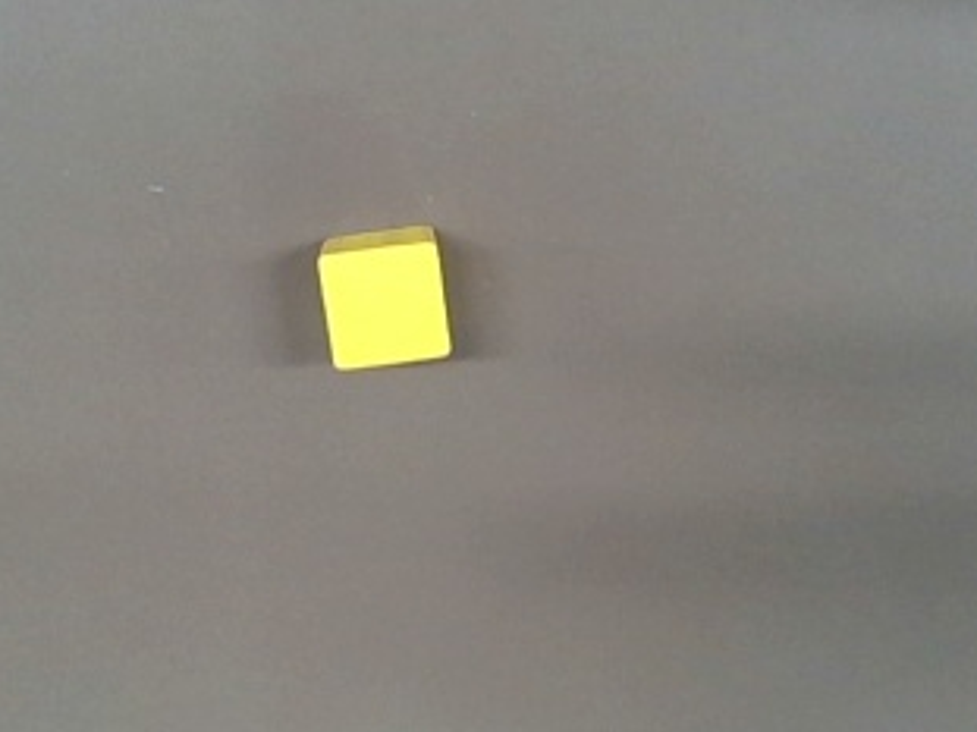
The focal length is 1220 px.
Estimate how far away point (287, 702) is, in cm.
60.9
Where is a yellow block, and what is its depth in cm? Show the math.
Location: (381, 281)
Opposite edges: (374, 235), (393, 363)
Span in the image = √((393 - 374)² + (363 - 235)²) = 129 px
True span ≈ 5.3 cm
Distance = focal length × true span / span in the image = 1220 × 5.3 / 129 = 50.1 cm
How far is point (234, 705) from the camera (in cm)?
61.0
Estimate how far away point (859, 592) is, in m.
0.59
